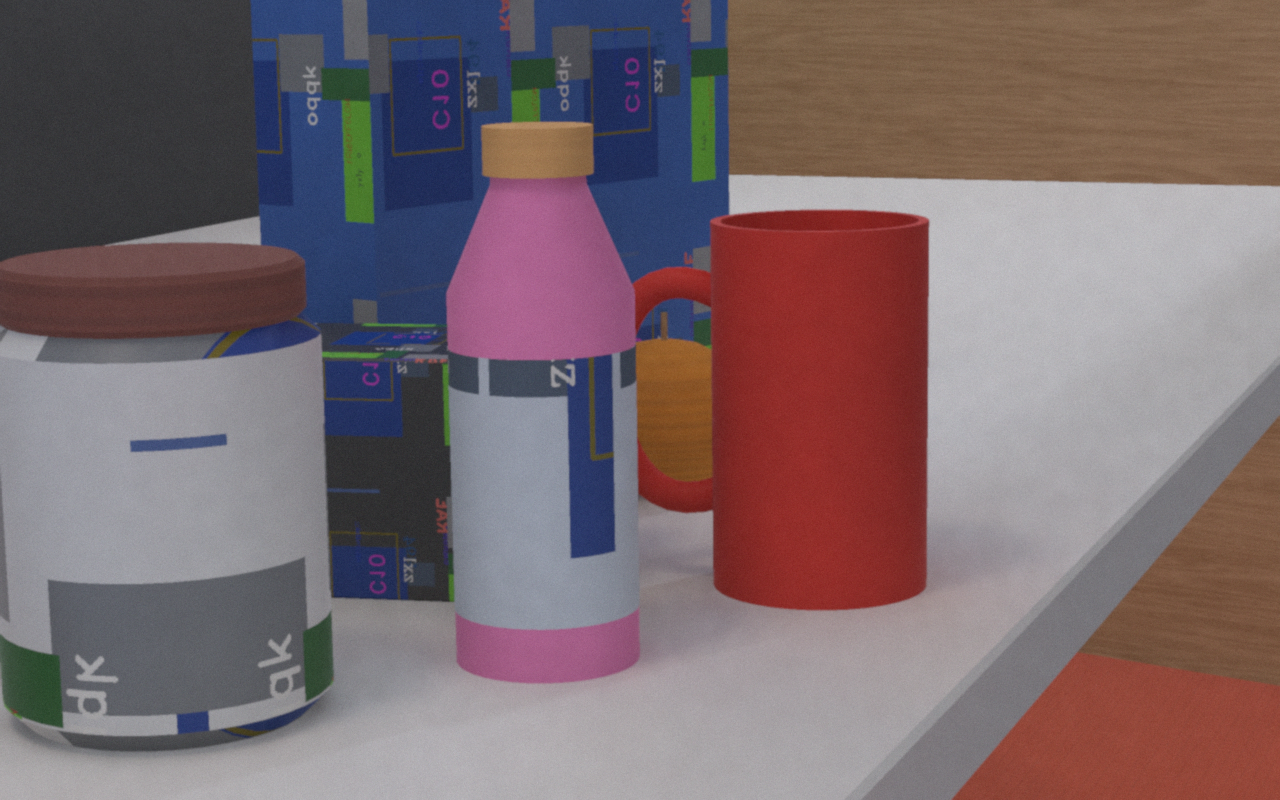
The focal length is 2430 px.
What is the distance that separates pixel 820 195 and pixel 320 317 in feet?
4.024

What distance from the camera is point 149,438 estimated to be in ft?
1.913

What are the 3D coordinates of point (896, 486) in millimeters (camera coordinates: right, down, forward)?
(77, 26, 726)

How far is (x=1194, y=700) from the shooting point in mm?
3455

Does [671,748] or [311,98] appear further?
[311,98]

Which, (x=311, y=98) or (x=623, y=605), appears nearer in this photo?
(x=623, y=605)

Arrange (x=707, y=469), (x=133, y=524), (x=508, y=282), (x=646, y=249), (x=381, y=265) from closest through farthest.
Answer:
(x=133, y=524), (x=508, y=282), (x=381, y=265), (x=707, y=469), (x=646, y=249)

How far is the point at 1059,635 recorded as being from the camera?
75.3cm

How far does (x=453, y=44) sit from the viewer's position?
2.731ft

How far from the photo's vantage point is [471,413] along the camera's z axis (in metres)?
0.650

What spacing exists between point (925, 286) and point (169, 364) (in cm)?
24.9

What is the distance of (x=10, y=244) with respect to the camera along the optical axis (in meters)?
1.628

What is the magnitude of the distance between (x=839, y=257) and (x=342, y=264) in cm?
19.6

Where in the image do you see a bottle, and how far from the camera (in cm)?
[543,421], 64.3 cm

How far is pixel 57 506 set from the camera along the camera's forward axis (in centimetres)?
58.9

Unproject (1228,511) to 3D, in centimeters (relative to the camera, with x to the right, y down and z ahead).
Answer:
(85.3, 16.2, 352.5)

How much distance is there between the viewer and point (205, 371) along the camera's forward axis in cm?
58.5

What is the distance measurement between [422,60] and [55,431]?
274mm
